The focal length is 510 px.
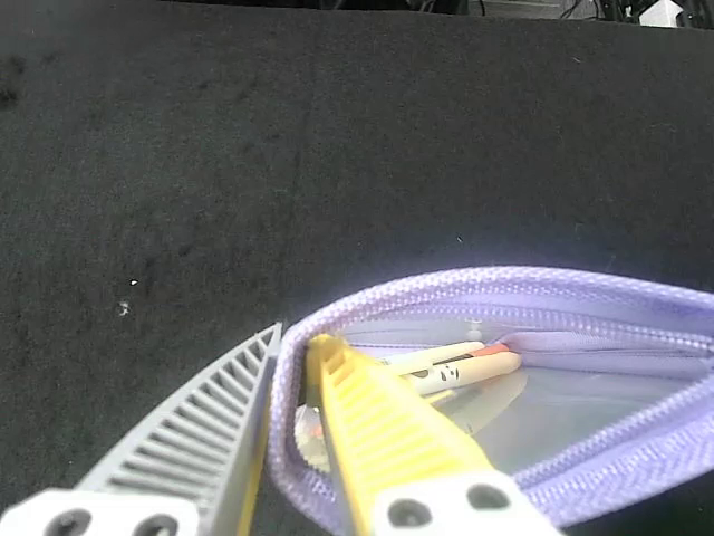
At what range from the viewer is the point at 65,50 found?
0.35 m

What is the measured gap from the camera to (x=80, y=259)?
30.3 cm

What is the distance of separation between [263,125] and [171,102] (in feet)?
0.21

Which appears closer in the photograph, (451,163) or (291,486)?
(291,486)

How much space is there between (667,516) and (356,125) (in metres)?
0.27

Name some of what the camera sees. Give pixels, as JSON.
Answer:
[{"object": "pouch", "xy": [502, 286]}]

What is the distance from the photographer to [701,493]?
0.829 feet

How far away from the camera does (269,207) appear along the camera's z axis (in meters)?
0.31

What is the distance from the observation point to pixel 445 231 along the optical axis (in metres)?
0.30

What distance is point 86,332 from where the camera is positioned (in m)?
0.29

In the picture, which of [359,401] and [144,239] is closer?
[359,401]

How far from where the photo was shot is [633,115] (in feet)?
1.03

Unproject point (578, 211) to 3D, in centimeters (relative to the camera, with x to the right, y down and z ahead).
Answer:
(13.7, -2.9, 29.9)

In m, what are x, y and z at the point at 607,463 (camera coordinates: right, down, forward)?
(0.064, 0.049, 0.124)

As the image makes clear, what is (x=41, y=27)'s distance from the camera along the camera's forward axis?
1.188 ft

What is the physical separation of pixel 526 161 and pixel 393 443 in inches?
10.15

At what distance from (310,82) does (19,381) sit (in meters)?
0.25

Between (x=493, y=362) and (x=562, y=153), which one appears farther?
(x=562, y=153)
